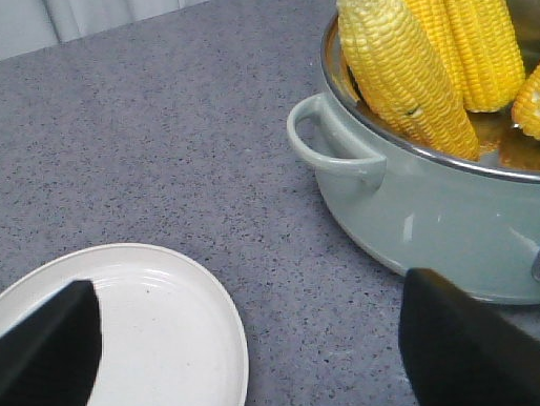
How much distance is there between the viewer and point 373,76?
0.291m

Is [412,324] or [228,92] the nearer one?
[412,324]

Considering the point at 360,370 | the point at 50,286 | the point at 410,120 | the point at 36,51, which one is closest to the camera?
the point at 410,120

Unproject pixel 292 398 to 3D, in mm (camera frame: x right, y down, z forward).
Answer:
(14, 124, 341)

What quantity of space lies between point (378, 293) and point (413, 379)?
0.273 metres

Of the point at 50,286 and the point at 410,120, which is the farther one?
the point at 50,286

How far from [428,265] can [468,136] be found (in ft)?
0.284

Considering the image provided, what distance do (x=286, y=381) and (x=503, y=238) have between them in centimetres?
16.1

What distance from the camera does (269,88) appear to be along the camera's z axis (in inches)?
21.78

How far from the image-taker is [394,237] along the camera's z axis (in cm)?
33.7

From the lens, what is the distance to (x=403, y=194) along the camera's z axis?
0.307 meters

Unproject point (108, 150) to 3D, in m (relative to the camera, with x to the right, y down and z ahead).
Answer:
(-0.159, -0.051, 0.507)

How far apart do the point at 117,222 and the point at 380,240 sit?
226mm

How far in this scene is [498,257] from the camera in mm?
307

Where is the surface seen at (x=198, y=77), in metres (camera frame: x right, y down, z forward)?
(-0.081, -0.141, 0.579)

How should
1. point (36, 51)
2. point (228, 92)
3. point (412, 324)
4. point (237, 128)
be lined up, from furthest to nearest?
point (36, 51), point (228, 92), point (237, 128), point (412, 324)

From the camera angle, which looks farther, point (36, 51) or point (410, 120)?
point (36, 51)

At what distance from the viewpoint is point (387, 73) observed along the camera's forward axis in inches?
11.24

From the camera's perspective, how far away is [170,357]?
0.356 metres

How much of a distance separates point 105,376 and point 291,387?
0.403 ft

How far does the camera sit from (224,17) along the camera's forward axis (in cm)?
65.9

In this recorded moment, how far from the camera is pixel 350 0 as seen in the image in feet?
0.864

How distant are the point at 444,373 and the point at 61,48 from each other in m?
0.650
